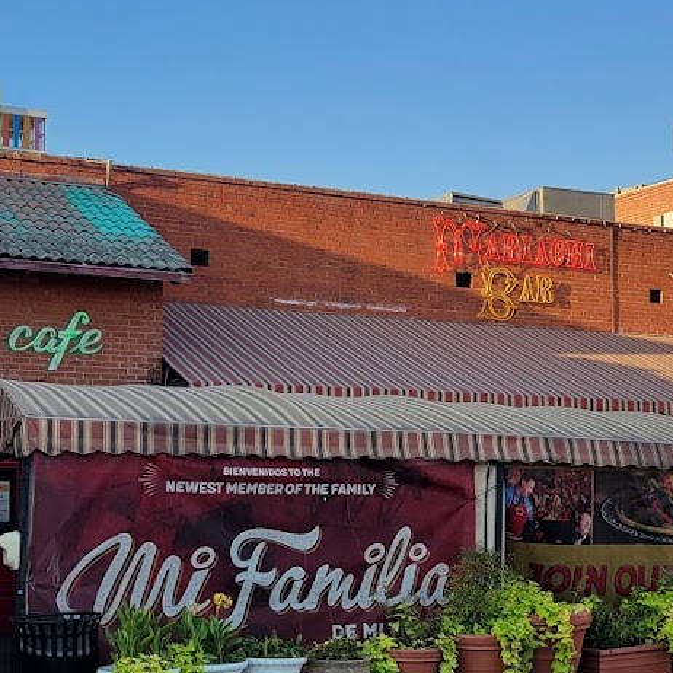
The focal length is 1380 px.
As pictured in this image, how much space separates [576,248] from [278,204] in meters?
5.34

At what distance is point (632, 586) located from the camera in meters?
14.7

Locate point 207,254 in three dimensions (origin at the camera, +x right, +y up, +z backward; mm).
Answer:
(-1846, 1177, -19930)

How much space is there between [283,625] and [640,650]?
3500mm

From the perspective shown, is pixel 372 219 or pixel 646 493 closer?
pixel 646 493

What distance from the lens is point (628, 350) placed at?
71.9 feet

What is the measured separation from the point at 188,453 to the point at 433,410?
11.3 feet

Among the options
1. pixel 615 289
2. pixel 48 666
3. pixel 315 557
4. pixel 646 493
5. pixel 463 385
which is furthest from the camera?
pixel 615 289

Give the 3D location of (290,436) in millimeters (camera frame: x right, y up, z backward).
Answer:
(-408, -889, -12269)

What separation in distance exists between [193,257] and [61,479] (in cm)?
879

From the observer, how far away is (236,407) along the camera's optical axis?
1286cm

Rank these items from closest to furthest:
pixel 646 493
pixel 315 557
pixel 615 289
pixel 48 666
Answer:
pixel 48 666, pixel 315 557, pixel 646 493, pixel 615 289

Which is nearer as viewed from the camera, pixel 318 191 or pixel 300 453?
pixel 300 453

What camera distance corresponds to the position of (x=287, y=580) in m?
12.3

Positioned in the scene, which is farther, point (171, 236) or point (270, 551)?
point (171, 236)

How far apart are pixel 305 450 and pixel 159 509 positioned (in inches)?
54.9

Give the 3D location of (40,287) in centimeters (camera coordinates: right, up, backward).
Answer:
(-355, 58, -1672)

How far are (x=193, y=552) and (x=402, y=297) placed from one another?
9.96 meters

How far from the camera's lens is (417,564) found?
12995 millimetres

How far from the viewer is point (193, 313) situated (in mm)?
19085

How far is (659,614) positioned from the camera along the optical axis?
13329 mm

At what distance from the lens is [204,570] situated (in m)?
11.9

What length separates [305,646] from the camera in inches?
479
